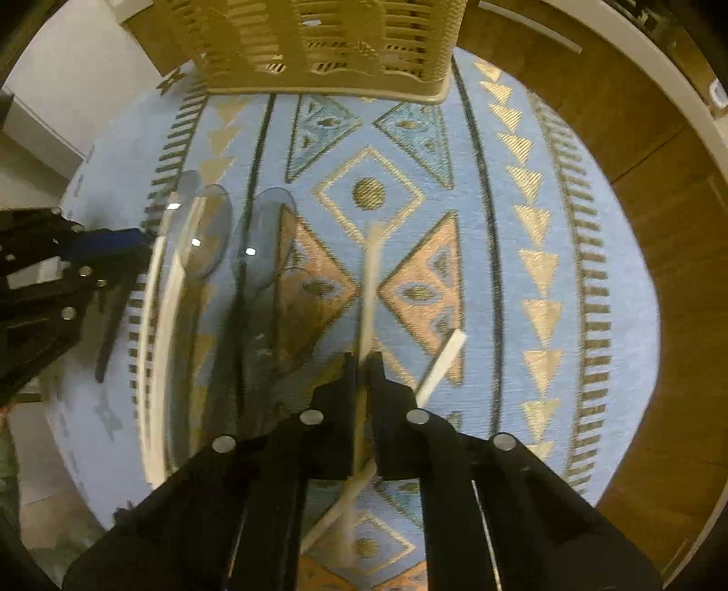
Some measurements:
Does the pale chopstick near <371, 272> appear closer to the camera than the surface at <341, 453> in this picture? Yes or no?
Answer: no
